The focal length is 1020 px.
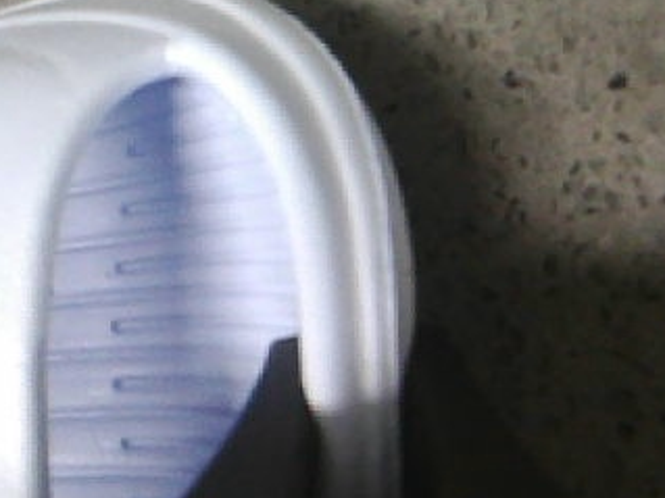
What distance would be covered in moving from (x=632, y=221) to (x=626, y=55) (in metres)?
0.021

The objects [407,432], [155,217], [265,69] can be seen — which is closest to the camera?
[407,432]

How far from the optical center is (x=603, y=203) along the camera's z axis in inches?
5.02

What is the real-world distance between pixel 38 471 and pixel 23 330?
0.68 inches

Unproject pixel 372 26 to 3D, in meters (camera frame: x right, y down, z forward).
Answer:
(0.006, -0.032, 0.144)

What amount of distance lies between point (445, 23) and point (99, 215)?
0.057m

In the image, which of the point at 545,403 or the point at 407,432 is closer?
the point at 407,432

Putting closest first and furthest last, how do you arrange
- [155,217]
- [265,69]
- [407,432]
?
1. [407,432]
2. [265,69]
3. [155,217]

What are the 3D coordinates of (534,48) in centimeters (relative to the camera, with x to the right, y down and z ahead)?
(2.7, -2.6, 13.1)

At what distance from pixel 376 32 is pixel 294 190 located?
4.4cm

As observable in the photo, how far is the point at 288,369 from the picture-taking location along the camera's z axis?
10.6cm

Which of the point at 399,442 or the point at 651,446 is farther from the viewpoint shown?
the point at 651,446

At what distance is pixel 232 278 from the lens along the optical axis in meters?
0.143

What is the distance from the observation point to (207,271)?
14.5 centimetres

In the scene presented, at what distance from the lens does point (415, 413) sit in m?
0.095

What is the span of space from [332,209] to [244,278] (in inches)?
1.45

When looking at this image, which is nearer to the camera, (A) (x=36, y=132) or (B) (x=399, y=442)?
(B) (x=399, y=442)

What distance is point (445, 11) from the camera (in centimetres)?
13.8

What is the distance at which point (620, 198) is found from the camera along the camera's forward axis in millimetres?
126

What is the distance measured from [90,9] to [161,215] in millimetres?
33

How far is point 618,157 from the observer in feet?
0.414

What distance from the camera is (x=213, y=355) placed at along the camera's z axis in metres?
0.146

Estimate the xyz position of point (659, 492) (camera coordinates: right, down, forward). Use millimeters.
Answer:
(39, 29, 126)
